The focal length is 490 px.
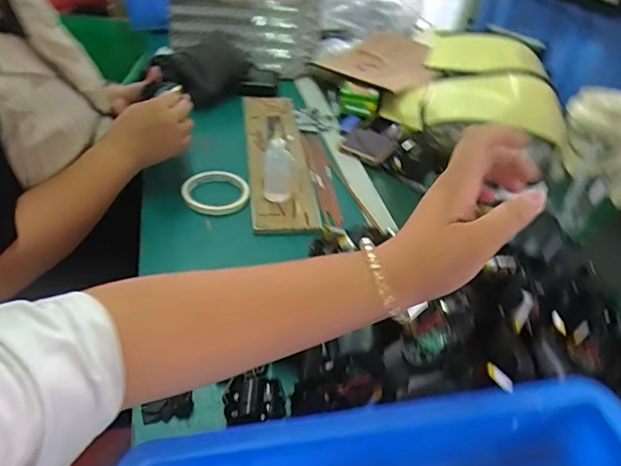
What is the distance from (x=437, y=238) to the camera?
32.0cm

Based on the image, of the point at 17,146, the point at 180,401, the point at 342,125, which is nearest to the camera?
the point at 180,401

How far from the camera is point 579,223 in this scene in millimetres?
750

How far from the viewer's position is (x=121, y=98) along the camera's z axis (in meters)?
0.766

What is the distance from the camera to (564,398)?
1.291 feet

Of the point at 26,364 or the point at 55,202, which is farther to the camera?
the point at 55,202

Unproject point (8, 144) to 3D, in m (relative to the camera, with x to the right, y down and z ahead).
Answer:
(-0.337, -0.099, 0.542)

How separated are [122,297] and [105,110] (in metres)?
0.460

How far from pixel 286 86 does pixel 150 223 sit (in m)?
0.498

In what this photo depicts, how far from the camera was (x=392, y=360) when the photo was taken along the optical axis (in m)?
0.434

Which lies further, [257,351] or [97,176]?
[97,176]

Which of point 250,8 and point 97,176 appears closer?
point 97,176

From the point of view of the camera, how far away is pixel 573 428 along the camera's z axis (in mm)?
396

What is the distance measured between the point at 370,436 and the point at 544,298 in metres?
0.195

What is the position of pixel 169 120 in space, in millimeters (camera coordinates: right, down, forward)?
(-184, -147, 642)

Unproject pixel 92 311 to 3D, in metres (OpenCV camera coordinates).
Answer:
(-0.131, 0.047, 0.293)

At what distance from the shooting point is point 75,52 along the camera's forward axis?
66.9 cm

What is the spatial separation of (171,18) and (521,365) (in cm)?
96.3

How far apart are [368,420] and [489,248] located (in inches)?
6.21

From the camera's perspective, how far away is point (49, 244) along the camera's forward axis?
0.587m

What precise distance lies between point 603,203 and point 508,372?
0.451m

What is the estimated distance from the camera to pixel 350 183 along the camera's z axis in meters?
0.781

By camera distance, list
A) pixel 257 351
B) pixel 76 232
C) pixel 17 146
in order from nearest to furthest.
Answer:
1. pixel 257 351
2. pixel 17 146
3. pixel 76 232
